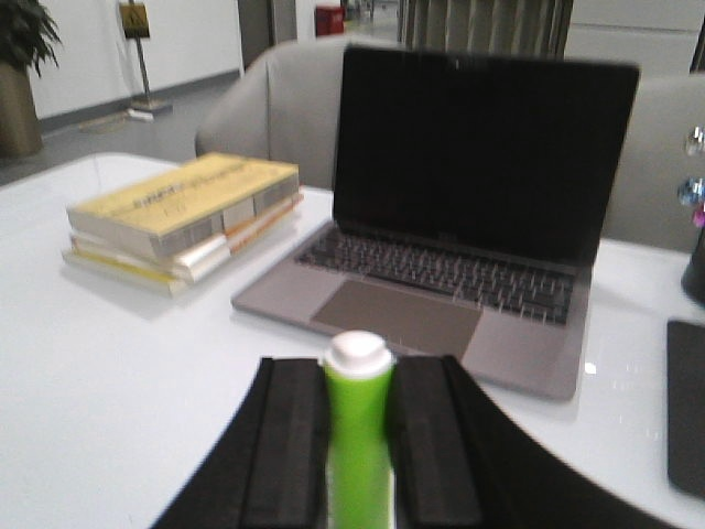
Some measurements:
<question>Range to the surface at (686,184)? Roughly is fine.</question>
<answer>About 50 cm</answer>
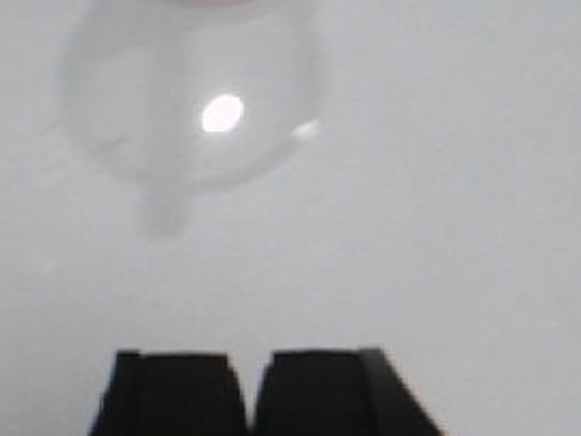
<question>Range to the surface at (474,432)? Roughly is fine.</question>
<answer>About 32 cm</answer>
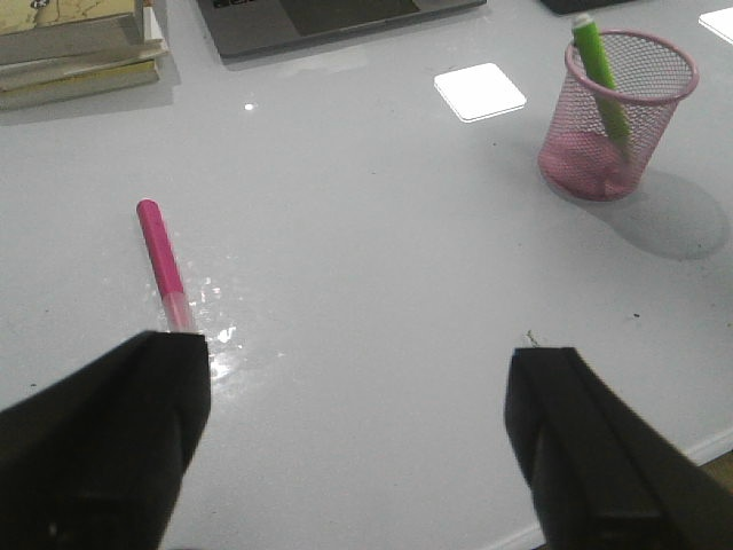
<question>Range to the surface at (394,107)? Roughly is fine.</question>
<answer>About 52 cm</answer>
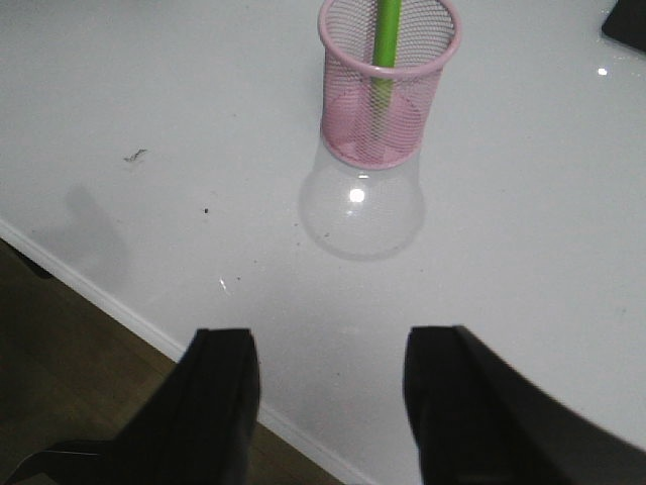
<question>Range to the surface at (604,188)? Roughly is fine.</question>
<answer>About 37 cm</answer>
